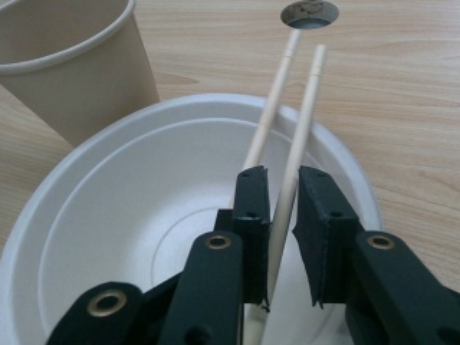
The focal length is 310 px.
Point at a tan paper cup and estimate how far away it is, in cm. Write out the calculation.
Pixel: (65, 65)
Opposite edges: (10, 91), (136, 21)
Span in the image = sqrt((136 - 10)^2 + (91 - 21)^2) = 144 px
Real span: about 6.0 cm
Distance = focal length * real span / span in the image = 310 * 6.0 / 144 = 12.9 cm
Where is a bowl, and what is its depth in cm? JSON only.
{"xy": [95, 166], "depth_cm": 14.4}
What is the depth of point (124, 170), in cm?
15.2
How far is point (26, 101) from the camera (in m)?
0.136
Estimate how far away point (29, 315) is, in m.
0.111
